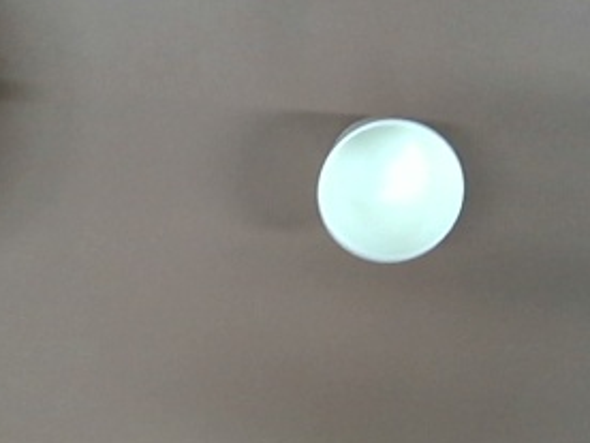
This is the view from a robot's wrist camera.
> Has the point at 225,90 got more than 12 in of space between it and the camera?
yes
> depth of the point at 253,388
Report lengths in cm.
56.5 cm
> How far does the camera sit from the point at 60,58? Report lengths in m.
0.505 m
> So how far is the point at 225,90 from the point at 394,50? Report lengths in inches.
4.2 in
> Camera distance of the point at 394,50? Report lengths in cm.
50.6 cm
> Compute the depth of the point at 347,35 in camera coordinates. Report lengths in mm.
503 mm
